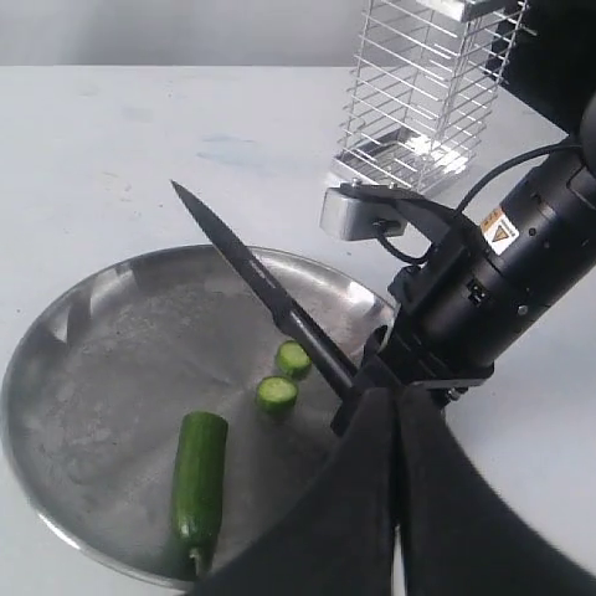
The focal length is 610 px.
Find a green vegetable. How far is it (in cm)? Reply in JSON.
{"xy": [205, 431], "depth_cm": 32.9}
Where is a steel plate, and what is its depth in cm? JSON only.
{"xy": [163, 335], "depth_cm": 38.8}
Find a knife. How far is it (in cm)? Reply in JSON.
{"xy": [293, 322], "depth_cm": 35.4}
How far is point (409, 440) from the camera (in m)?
0.094
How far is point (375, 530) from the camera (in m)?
0.071
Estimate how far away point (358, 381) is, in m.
0.326
